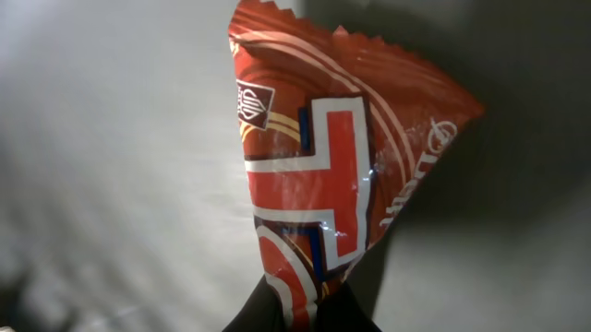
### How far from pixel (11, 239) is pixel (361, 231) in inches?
Straight line: 7.3 inches.

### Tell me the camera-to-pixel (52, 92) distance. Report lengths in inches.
Somewhere near 4.4 inches.

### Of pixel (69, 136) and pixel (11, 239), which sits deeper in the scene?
It's pixel (11, 239).

